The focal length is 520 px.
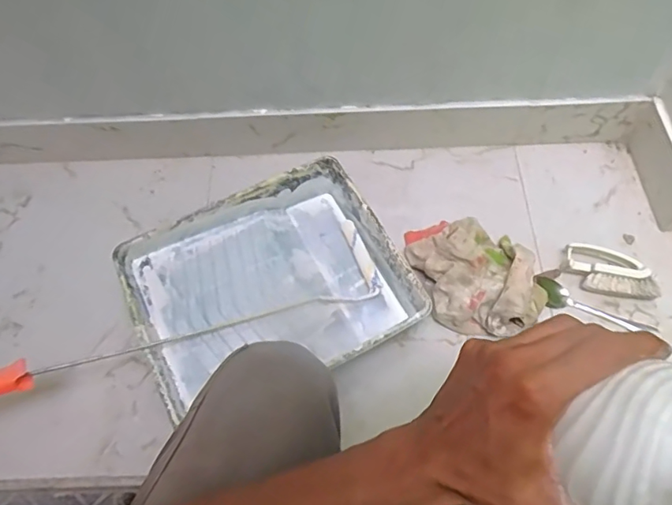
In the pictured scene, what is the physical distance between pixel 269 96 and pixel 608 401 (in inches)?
26.15

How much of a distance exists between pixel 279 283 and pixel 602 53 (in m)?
0.558

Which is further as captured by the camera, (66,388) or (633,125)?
(633,125)

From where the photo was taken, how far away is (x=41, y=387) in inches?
26.56

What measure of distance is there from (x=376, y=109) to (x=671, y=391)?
625 millimetres

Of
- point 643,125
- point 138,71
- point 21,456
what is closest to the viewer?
point 21,456

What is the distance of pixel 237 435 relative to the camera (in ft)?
1.257

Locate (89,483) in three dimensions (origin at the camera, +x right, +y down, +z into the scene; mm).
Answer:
(-304, 284, 644)

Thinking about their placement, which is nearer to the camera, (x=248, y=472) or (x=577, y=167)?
(x=248, y=472)

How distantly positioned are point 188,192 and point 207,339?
0.284 metres

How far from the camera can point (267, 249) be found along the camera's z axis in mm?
751

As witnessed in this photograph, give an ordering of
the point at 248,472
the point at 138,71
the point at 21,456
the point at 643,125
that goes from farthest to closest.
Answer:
1. the point at 643,125
2. the point at 138,71
3. the point at 21,456
4. the point at 248,472

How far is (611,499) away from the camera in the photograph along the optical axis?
0.812ft

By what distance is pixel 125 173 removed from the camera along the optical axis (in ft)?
2.729

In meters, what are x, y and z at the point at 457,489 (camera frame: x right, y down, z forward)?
(0.068, 0.133, 0.292)

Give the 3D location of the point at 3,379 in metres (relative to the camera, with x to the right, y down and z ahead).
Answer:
(-0.368, 0.141, 0.579)

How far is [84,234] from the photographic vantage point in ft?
2.635

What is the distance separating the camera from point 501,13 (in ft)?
2.402

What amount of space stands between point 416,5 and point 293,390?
57.7 cm

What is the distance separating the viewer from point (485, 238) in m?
0.736

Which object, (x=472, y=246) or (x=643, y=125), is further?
(x=643, y=125)

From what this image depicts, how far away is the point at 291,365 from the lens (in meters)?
0.417

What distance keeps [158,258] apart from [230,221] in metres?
0.113
